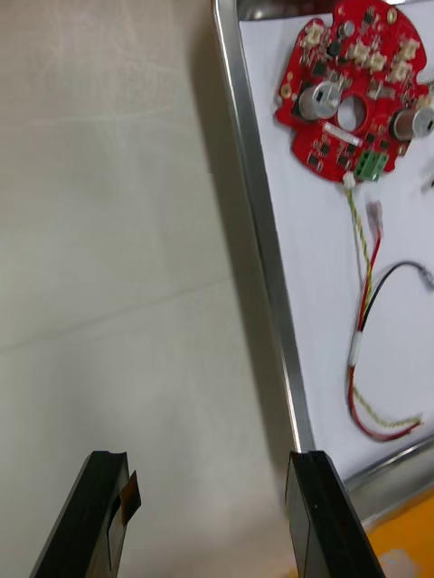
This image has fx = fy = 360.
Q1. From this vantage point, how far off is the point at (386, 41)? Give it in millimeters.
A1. Close to 187 mm.

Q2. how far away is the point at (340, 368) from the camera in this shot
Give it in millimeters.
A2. 243 mm from the camera.

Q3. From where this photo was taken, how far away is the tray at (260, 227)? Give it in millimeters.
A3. About 190 mm from the camera.

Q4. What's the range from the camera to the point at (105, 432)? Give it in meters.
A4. Depth: 0.198 m.

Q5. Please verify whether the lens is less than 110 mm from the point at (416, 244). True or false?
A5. false

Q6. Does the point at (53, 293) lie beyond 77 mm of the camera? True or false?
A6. true

